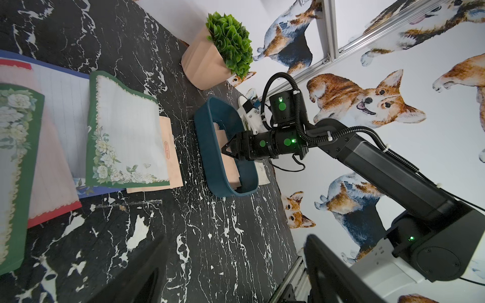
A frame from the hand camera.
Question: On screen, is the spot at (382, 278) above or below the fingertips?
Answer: below

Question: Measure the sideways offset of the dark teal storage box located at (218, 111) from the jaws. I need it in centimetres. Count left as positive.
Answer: 5.5

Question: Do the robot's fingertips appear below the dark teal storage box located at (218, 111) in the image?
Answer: yes

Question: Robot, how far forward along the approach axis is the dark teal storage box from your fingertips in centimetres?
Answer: 42.0

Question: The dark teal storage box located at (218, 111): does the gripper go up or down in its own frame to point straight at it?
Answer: down

